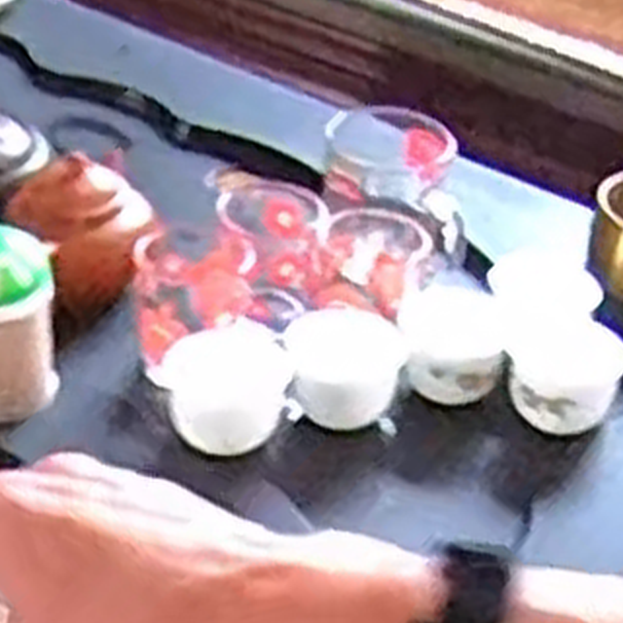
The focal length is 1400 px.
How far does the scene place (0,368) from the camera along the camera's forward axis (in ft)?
2.18

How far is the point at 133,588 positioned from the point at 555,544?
295 millimetres

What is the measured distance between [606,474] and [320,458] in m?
0.14

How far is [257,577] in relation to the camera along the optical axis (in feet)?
1.35

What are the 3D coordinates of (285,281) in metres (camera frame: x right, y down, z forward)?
(-0.014, -0.016, 0.736)

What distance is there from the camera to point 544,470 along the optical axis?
0.71 meters

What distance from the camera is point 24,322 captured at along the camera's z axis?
0.66m

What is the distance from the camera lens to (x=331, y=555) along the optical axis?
429 mm

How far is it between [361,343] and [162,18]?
42.39 inches

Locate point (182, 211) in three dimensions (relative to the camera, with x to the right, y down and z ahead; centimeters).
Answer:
(-8.1, -6.3, 88.4)

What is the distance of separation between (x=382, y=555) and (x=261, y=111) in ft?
1.78

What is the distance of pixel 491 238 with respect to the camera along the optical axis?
836mm

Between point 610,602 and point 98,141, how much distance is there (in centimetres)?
58.1

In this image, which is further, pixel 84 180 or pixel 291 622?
pixel 84 180

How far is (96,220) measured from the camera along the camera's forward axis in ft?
2.45

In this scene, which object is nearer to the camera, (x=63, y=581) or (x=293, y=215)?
(x=63, y=581)

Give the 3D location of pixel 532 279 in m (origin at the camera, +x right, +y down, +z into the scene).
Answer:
(0.116, -0.017, 0.730)

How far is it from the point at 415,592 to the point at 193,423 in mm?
270

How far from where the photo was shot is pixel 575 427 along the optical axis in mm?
679

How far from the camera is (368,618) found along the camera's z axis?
406 mm

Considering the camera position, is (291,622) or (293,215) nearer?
(291,622)
